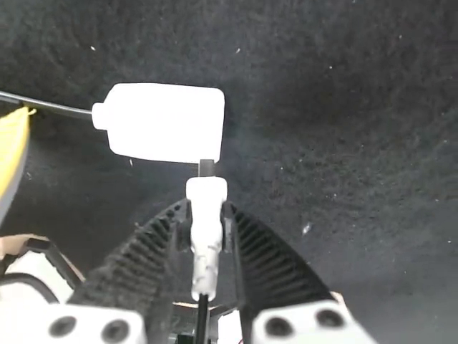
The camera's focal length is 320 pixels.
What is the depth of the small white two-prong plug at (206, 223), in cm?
11.8
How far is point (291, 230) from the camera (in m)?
0.202
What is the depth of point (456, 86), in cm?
14.1
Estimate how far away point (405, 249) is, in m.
0.214
